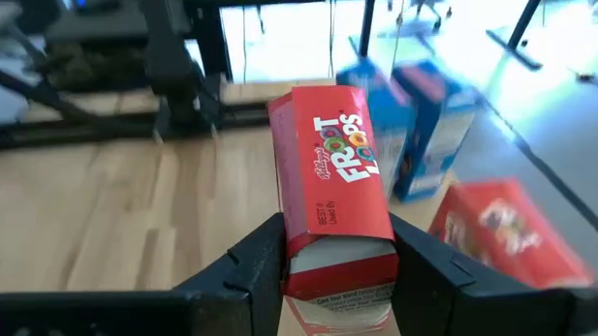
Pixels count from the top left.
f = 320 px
What is the distance between the camera and point [373, 179], in cm? Leave out the unit. 9
How far is point [480, 259] to point [62, 122], in cm? Leave out the unit. 76
how far away is point [131, 251] from the camera in this shot
(in cm) Leave out the unit. 45
In this picture, how far from the camera is point [480, 259], in cm? Leave out the unit. 16
Need depth of point [506, 25] from the camera. (in cm) Leave out the unit. 310
is point [548, 212] further away than 300 cm from cam no
